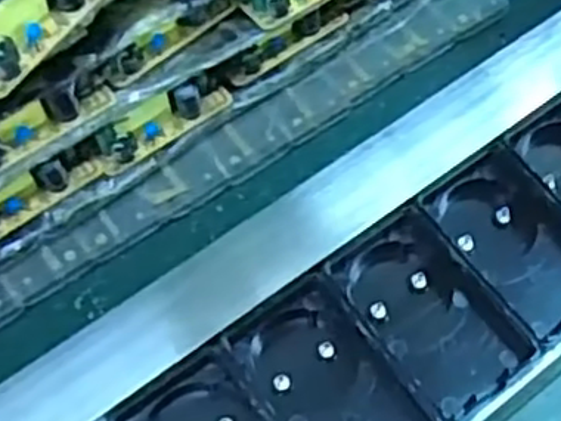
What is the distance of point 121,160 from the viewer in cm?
39.8

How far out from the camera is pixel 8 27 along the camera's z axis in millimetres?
314

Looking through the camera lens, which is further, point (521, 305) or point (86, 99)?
point (86, 99)

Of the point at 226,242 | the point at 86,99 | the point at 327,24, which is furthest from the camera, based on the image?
the point at 327,24

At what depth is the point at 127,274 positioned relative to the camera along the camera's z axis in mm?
406

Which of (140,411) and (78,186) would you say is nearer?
(140,411)

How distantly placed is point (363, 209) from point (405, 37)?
12.3cm

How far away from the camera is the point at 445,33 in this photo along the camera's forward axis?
0.440 metres

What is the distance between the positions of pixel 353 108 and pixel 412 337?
13.9 cm

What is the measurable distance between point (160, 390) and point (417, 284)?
9.8 cm

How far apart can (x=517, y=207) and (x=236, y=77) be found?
147mm

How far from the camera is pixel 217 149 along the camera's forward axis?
0.415 meters

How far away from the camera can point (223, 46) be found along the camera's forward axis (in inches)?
15.44

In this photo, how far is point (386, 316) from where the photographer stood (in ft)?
1.066

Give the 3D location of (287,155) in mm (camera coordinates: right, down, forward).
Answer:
(3, -25, 420)

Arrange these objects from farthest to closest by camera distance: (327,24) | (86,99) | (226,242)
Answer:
(327,24) > (86,99) > (226,242)

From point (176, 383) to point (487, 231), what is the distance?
12.7 centimetres

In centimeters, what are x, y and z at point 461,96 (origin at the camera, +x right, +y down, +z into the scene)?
(7.2, -4.5, 35.7)

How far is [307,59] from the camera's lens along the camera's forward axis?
42.4 centimetres

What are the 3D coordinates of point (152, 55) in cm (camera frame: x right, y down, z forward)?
(-5.2, -6.4, 38.9)

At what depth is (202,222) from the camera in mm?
412

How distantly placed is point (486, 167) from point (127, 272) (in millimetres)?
164

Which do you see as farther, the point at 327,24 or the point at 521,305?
the point at 327,24
